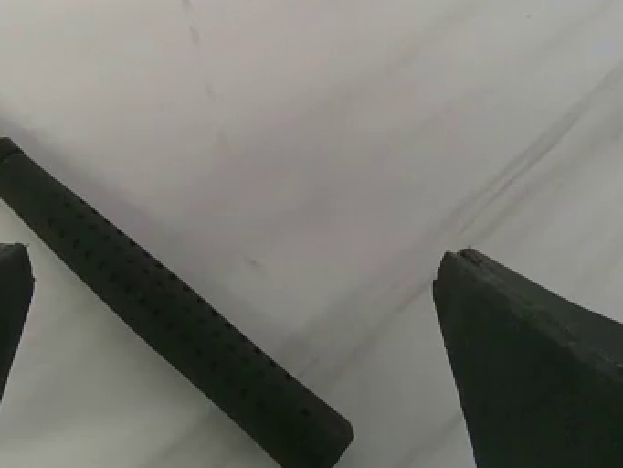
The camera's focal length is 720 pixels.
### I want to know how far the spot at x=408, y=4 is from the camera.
10.5 inches

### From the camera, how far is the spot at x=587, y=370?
3.6 inches

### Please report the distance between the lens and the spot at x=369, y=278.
8.6 inches

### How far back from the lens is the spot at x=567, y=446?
3.9 inches

